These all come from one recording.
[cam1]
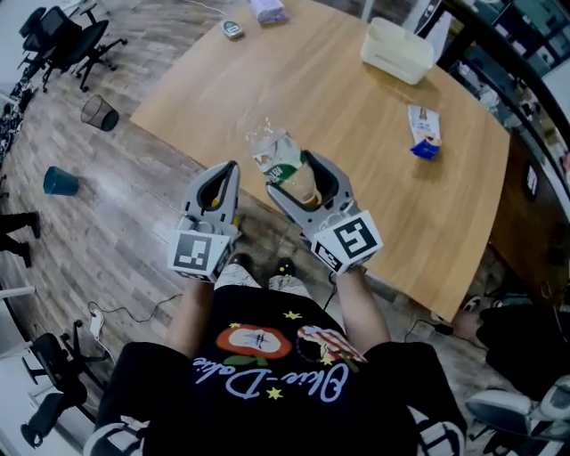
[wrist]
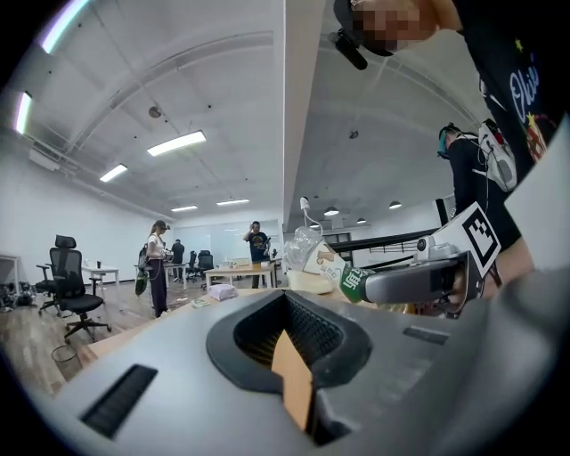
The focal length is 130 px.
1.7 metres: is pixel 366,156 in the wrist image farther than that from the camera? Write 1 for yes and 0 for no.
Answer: 1
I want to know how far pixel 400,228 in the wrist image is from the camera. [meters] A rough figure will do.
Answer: 4.8 metres
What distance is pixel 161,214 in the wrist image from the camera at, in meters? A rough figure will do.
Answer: 4.6 metres
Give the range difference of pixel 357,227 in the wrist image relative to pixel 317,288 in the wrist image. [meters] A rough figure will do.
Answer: 5.7 metres
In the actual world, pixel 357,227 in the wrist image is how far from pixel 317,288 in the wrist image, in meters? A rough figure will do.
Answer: 6.7 metres
